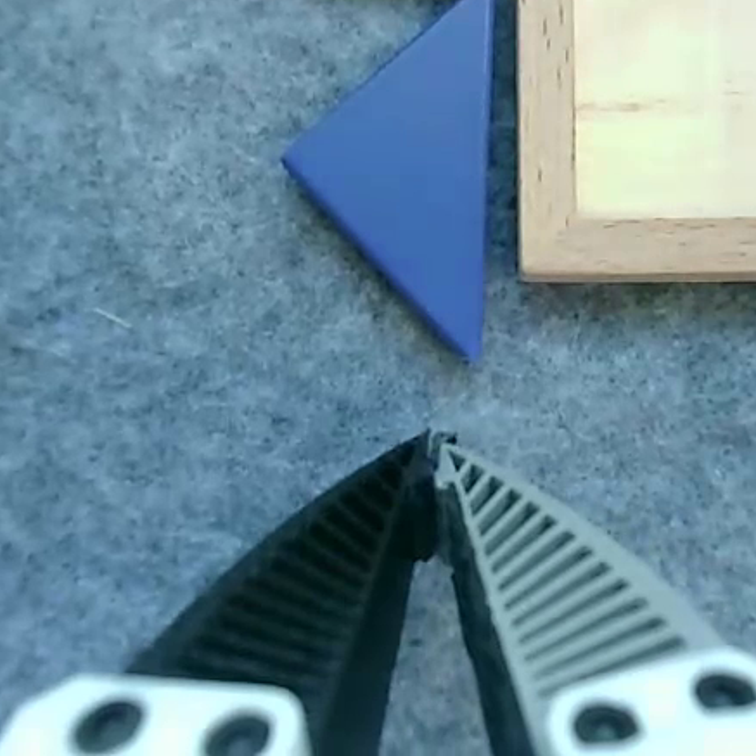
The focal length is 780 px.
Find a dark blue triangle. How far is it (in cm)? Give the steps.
Position in the image: (416, 205)
Edge pixels: (282, 160), (486, 168)
Span in the image = √((486 - 282)² + (168 - 160)²) = 204 px
Actual span ≈ 3.3 cm
Depth = focal length · actual span / span in the image = 780 · 3.3 / 204 = 12.6 cm
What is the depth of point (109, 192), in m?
0.136
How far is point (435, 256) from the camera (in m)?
0.126
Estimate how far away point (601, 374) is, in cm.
13.5
